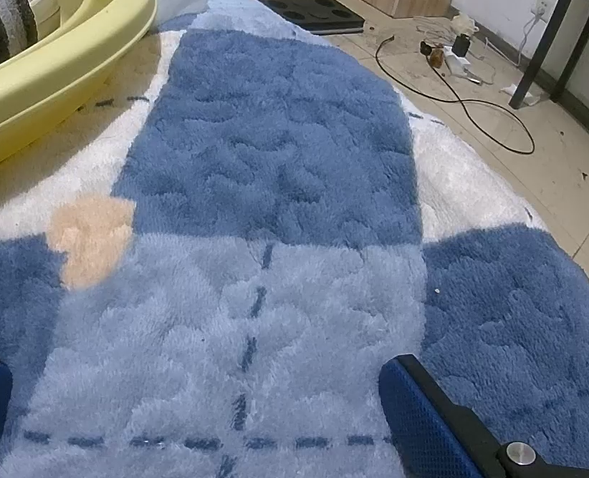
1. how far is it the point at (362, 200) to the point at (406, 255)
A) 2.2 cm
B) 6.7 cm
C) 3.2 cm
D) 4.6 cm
A) 2.2 cm
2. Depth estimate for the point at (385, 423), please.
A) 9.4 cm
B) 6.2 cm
A) 9.4 cm
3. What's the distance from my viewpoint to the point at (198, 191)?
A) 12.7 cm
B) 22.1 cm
A) 12.7 cm
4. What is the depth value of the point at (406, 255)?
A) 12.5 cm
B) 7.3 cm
A) 12.5 cm
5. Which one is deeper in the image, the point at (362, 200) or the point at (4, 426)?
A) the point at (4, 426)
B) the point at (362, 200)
B) the point at (362, 200)
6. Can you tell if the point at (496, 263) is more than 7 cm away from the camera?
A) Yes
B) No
A) Yes
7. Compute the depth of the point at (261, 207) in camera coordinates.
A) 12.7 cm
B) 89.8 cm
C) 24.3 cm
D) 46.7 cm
A) 12.7 cm
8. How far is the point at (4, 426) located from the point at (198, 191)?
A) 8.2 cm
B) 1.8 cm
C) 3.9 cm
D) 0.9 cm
A) 8.2 cm
